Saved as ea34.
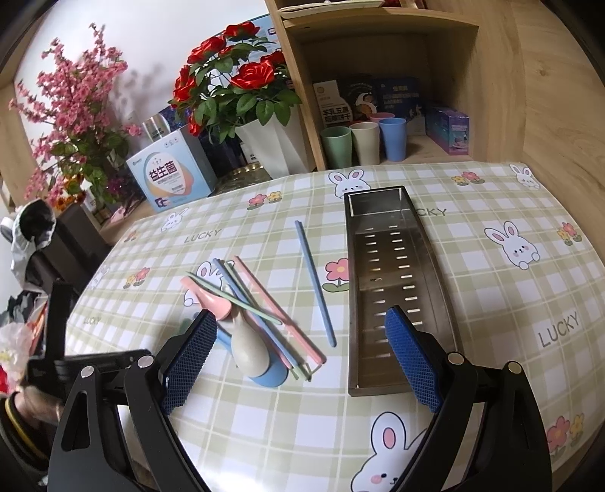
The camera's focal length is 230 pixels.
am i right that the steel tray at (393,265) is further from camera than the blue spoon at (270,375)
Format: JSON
{"answer": true}
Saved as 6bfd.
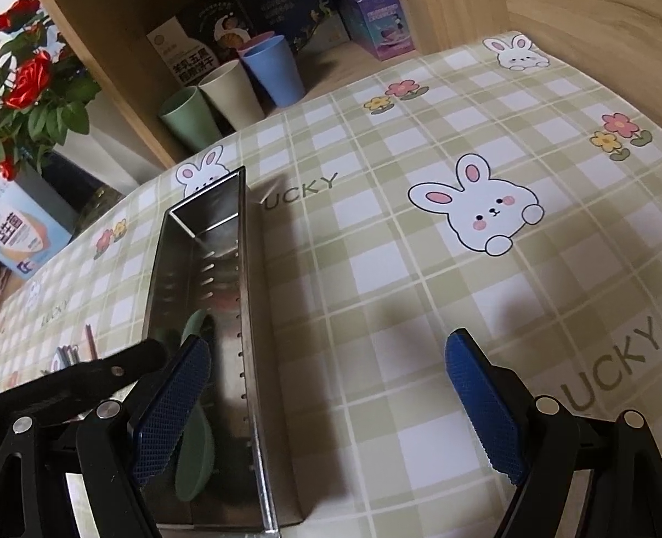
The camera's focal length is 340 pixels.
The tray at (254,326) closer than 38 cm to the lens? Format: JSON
{"answer": true}
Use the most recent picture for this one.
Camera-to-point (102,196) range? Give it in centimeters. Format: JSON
{"answer_cm": 63.3}
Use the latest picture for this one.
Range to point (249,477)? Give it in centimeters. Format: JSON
{"answer_cm": 17.2}
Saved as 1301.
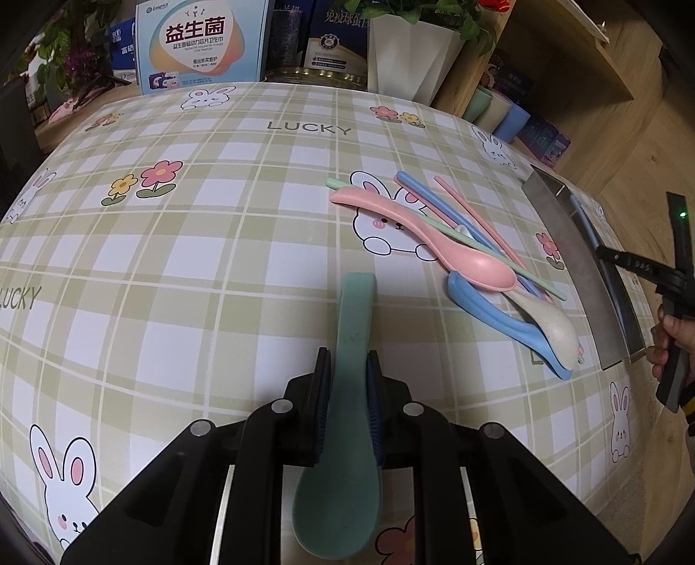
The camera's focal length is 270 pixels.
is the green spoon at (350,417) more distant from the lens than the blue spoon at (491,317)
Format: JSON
{"answer": false}
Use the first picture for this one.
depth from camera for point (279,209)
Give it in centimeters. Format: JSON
{"answer_cm": 44.2}
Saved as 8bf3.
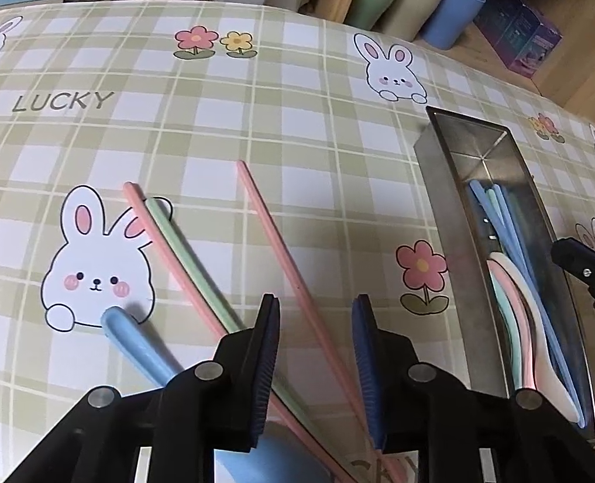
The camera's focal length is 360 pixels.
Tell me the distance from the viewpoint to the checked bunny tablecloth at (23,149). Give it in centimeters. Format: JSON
{"answer_cm": 20.0}
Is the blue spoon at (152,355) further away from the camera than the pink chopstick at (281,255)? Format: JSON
{"answer": false}
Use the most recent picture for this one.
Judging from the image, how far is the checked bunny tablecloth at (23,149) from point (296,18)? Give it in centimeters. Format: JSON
{"answer_cm": 28.8}
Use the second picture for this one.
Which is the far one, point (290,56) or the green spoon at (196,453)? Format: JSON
{"answer": "point (290,56)"}
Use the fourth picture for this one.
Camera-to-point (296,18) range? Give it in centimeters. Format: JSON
{"answer_cm": 32.3}
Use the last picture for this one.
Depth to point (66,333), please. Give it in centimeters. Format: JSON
{"answer_cm": 16.2}
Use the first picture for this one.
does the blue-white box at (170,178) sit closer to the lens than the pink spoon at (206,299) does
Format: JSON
{"answer": false}
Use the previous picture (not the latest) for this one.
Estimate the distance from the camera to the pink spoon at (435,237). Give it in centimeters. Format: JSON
{"answer_cm": 17.3}
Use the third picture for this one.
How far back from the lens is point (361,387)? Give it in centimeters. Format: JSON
{"answer_cm": 11.5}
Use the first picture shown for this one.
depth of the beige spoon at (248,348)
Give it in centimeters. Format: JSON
{"answer_cm": 21.5}
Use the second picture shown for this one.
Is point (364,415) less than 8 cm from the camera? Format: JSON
{"answer": false}
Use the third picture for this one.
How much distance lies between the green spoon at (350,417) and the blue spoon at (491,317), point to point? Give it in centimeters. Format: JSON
{"answer_cm": 11.7}
